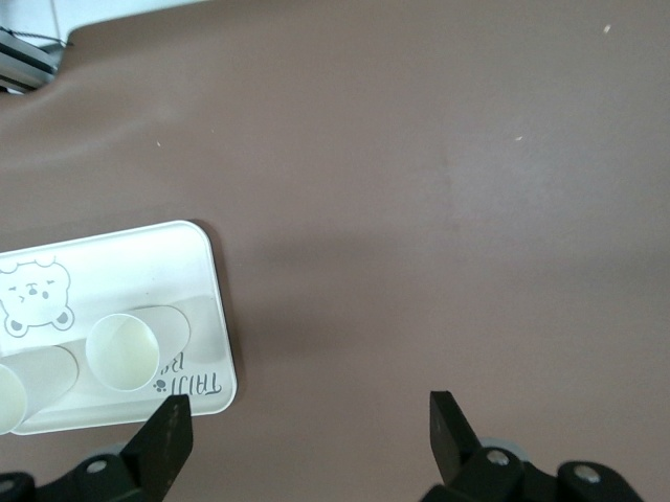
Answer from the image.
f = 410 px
Input: From the camera, how far is the cup at 121,350?
Output: 41.6 centimeters
Input: From where this photo was taken, how far away is point 73,128?
Output: 45.6 centimeters
Input: Report the depth value at the tray at 200,263.
Output: 44.7 centimeters
Input: need distance the tray at 200,263 to point 317,378
Output: 18.1 centimeters
Input: Could you estimate how far point 112,113 is from the camera?
Output: 44.9 centimeters
Input: Distance of point 135,103 from the lens?
Output: 44.5 centimeters
Input: How far off is point 112,113 from point 30,332?
Output: 27.9 centimeters
